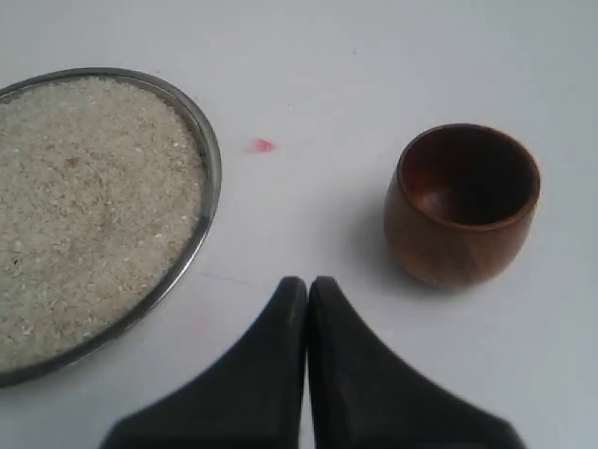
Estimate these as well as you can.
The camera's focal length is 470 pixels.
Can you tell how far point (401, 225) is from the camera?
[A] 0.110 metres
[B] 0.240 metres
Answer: B
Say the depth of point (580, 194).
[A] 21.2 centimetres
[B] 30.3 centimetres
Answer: B
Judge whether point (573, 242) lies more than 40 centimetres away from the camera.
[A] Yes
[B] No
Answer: B
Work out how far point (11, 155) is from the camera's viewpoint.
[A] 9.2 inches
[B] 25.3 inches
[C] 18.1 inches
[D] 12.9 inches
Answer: D
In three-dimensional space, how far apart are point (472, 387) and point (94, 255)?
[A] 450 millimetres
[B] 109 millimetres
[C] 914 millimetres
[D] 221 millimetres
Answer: D
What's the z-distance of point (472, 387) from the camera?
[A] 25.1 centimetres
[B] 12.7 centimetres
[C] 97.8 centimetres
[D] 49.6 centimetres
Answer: A
